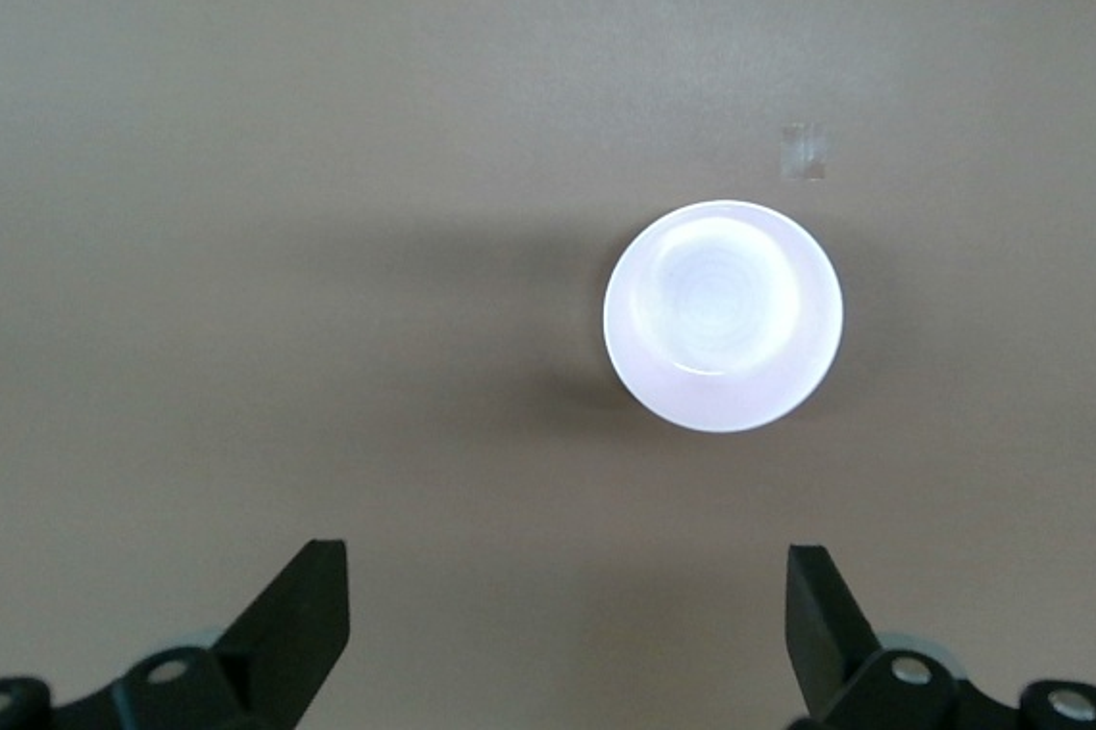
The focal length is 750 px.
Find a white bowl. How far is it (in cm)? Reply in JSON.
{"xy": [723, 296], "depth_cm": 41.3}
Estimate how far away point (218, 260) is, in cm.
41.7
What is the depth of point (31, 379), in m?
0.432
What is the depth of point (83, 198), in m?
0.412
